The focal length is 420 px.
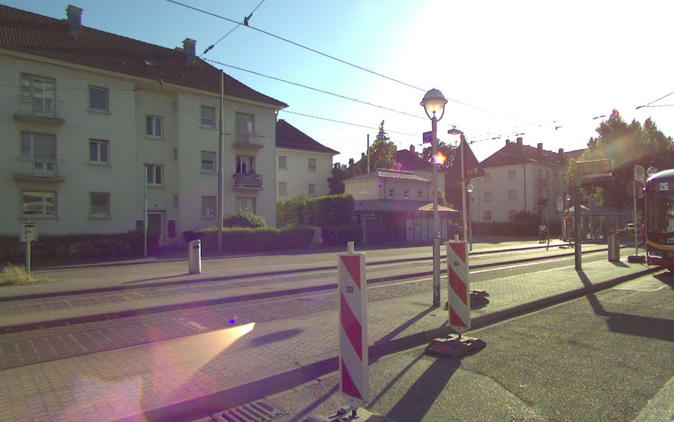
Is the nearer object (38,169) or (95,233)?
(95,233)

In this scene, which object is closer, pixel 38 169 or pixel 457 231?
pixel 38 169

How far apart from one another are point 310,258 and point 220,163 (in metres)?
8.32

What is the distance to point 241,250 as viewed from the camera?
969 inches

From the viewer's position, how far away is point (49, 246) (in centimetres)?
1853

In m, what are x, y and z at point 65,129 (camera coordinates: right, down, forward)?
(-14.60, -4.20, 22.64)

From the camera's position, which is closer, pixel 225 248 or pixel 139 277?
pixel 139 277

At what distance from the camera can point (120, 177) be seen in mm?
24348

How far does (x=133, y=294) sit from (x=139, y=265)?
774 cm

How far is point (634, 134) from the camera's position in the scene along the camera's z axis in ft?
163

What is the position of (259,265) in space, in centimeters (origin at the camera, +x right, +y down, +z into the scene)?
(-296, 200, 1595)

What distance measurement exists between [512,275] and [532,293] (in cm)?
328

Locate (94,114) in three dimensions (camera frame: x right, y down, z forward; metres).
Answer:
(-13.59, -5.20, 23.58)

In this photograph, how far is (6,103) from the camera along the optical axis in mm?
21050

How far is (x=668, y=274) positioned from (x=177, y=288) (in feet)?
45.4

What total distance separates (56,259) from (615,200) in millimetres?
54038

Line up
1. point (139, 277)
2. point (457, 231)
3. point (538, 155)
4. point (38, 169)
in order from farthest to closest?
point (538, 155) > point (457, 231) > point (38, 169) > point (139, 277)

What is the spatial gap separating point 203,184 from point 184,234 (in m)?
3.78

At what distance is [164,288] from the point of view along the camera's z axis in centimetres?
1107

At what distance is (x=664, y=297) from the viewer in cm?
840

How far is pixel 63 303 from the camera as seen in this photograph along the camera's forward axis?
351 inches

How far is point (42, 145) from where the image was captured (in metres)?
22.1

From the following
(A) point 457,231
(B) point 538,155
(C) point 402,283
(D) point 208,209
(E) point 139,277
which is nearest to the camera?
(C) point 402,283
